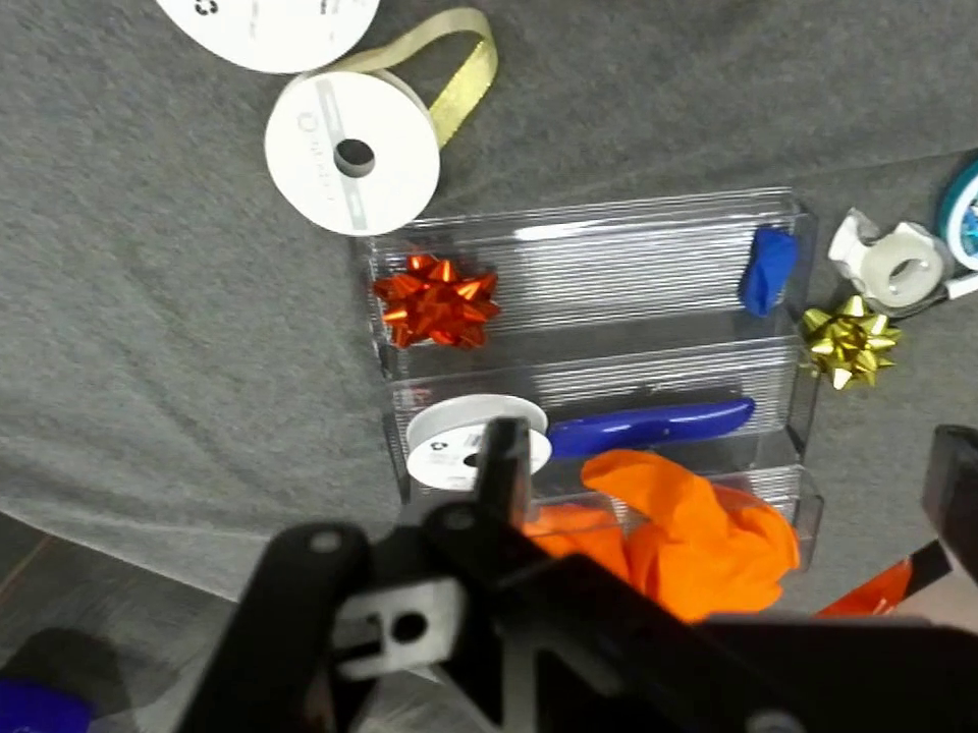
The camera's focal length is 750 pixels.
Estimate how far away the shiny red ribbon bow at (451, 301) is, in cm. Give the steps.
Actual span ≈ 6.3 cm
Endpoints: (381, 301), (494, 301)
Apparent span = 494 - 381 = 113 px
Depth = focal length * actual span / apparent span = 750 * 6.3 / 113 = 41.8 cm
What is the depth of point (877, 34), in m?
0.392
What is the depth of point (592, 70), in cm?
37.9
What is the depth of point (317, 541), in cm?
10.5
